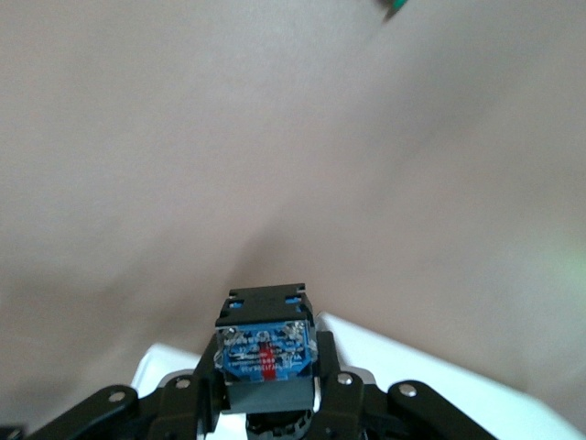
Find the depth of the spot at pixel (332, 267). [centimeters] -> 41.9
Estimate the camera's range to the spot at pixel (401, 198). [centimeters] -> 41.4
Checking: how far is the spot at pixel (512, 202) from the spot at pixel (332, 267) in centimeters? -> 24.0
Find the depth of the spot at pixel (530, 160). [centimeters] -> 42.9
